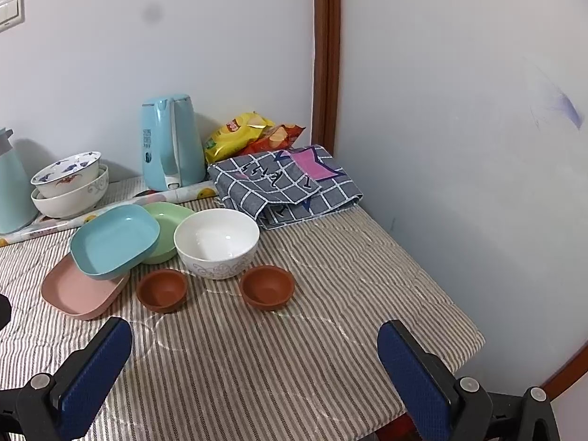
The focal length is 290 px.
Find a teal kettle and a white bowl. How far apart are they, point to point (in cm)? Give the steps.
Teal kettle: at (172, 147), depth ≈ 50.0 cm
White bowl: at (216, 242), depth ≈ 45.0 cm
Offset across the image ≈ 19.7 cm
Depth offset = 50.0 - 45.0 = 5.0 cm
Distance = √(offset across the image² + depth offset²) = √(19.7² + 5.0²) = 20.3 cm
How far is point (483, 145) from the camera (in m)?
0.349
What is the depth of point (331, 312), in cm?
36.4
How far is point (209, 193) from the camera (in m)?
0.582
